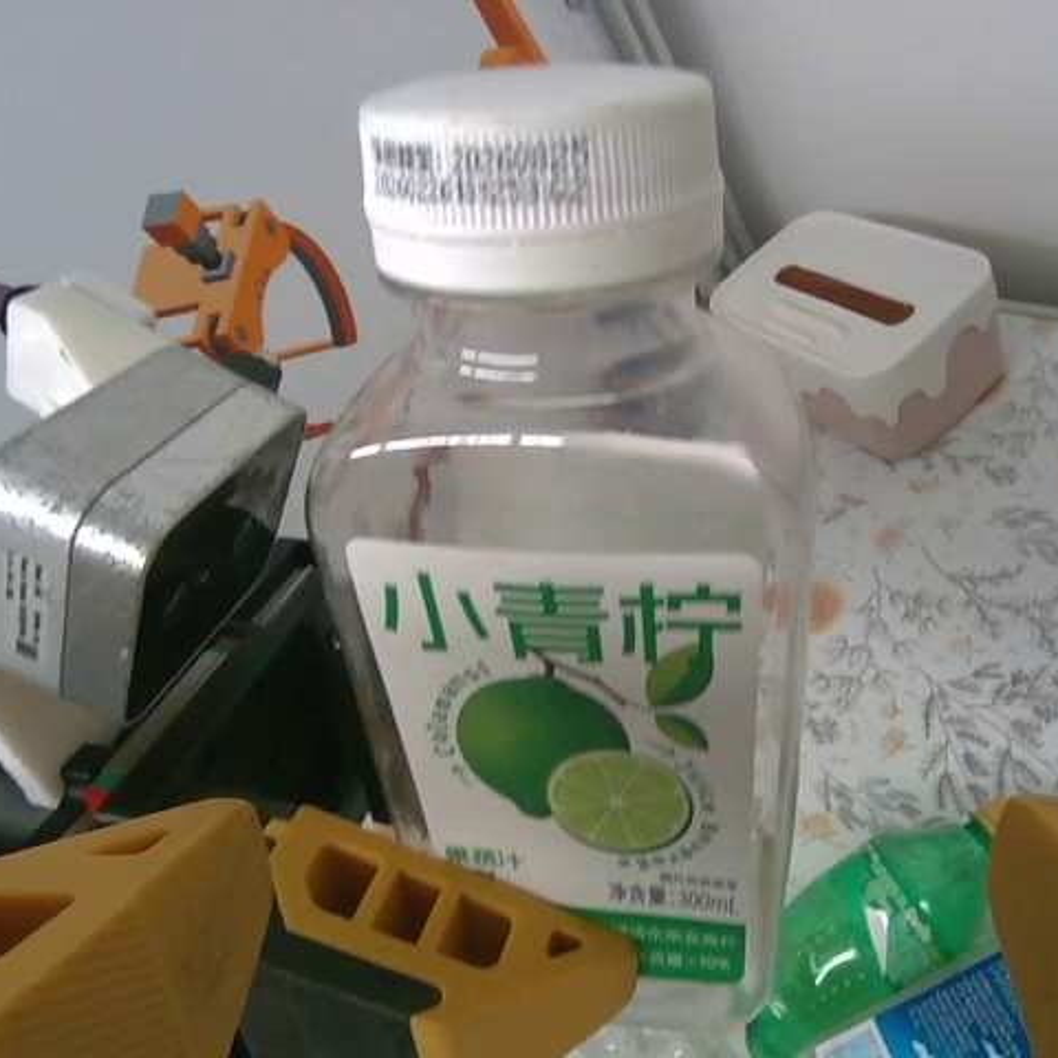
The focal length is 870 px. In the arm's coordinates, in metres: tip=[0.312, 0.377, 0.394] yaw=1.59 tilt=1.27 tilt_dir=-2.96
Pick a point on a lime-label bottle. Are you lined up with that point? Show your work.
Lime-label bottle: pixel (560, 501)
Going straight down, the gripper lands: below the image
Gap right in the image ≈ 0.002 m
Gap up in the image ≈ 0.031 m
Image right, in the arm's axes = (cos(yaw), sin(yaw)) = (cos(1.59), sin(1.59)) = (-0.019, 1.000)
Image up, in the arm's axes = (-sin(yaw), cos(yaw)) = (-1.000, -0.019)
Move = gap right × image right + gap up × image up = 0.002 × (-0.019, 1.000) + 0.031 × (-1.000, -0.019) = (-0.031, 0.001) m
Target = tip + move = (0.312, 0.377) + (-0.031, 0.001) = (0.281, 0.378) m
Length of the move = √((-0.031)² + 0.001²) = 0.031 m
Lined up (within 0.02 m)? 0.031 ≥ 0.02, so no
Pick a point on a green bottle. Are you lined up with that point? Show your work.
Green bottle: pixel (898, 909)
Going straight down, the gripper lands: below the image
Gap right in the image ≈ -0.028 m
Gap up in the image ≈ 0.101 m
Image right, in the arm's axes = (cos(yaw), sin(yaw)) = (cos(1.59), sin(1.59)) = (-0.019, 1.000)
Image up, in the arm's axes = (-sin(yaw), cos(yaw)) = (-1.000, -0.019)
Move = gap right × image right + gap up × image up = -0.028 × (-0.019, 1.000) + 0.101 × (-1.000, -0.019) = (-0.100, -0.030) m
Target = tip + move = (0.312, 0.377) + (-0.100, -0.030) = (0.212, 0.347) m
Length of the move = √((-0.100)² + (-0.030)²) = 0.104 m
Lined up (within 0.02 m)? 0.104 ≥ 0.02, so no
